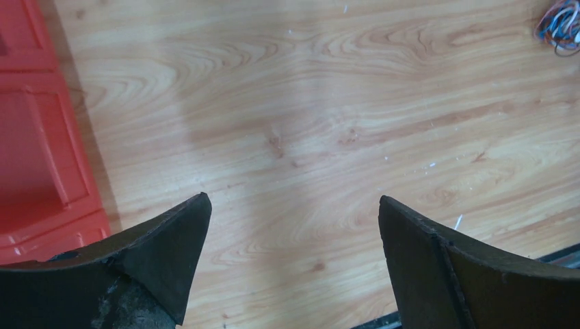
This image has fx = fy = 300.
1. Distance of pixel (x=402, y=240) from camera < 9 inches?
yes
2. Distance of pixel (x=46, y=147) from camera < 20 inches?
yes
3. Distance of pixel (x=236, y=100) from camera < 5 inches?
no
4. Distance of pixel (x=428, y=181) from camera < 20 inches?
yes
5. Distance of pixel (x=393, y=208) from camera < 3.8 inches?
no
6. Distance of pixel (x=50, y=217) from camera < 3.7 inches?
no
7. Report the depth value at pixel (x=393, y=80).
Estimated at 13.5 inches.
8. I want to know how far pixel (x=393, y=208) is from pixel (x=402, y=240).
Looks like 0.6 inches.
